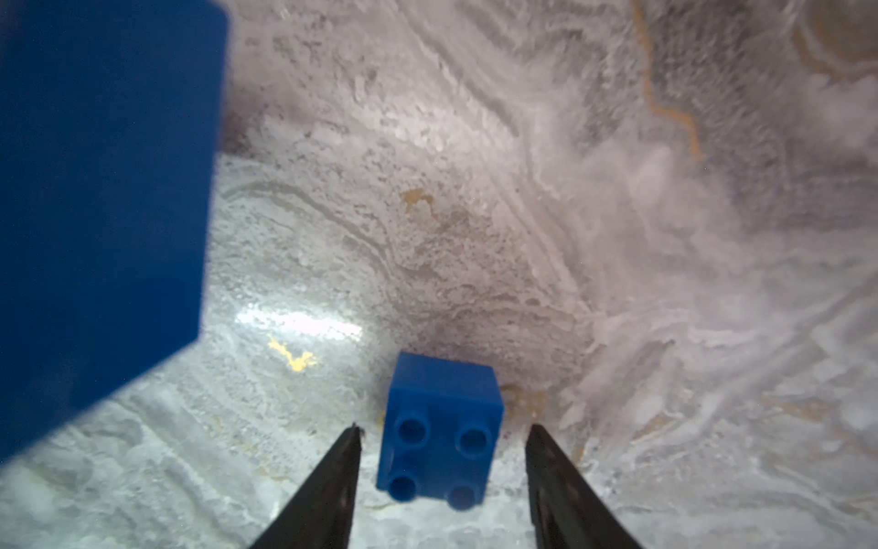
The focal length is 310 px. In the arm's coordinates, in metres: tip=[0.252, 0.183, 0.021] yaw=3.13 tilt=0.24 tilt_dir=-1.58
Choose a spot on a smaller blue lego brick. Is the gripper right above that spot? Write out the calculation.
Smaller blue lego brick: at (443, 418)
Going straight down, the gripper lands at: (441, 444)
Error right in the image ~ 0.001 m
Error up in the image ~ 0.016 m
Image right, in the arm's axes = (cos(yaw), sin(yaw)) = (cos(3.13), sin(3.13)) = (-1.000, 0.012)
Image up, in the arm's axes = (-sin(yaw), cos(yaw)) = (-0.012, -1.000)
Move = error right * image right + error up * image up = 0.001 * (-1.000, 0.012) + 0.016 * (-0.012, -1.000) = (-0.001, -0.016) m
Goal = tip + move = (0.252, 0.183) + (-0.001, -0.016) = (0.251, 0.167) m
Distance to move = sqrt((-0.001)**2 + (-0.016)**2) = 0.016 m
Lined up (within 0.02 m)? 0.016 < 0.02, so yes
